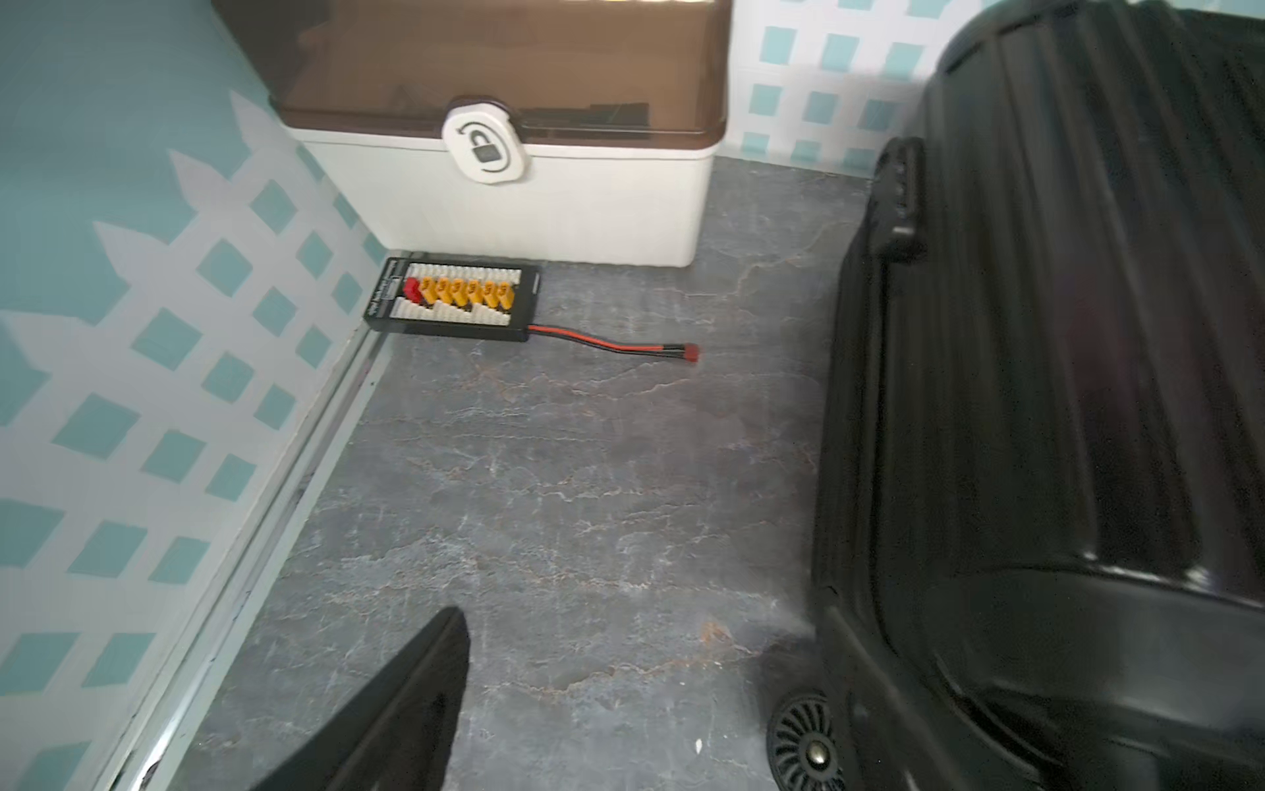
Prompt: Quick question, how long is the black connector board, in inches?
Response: 5.7

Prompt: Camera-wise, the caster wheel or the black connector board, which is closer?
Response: caster wheel

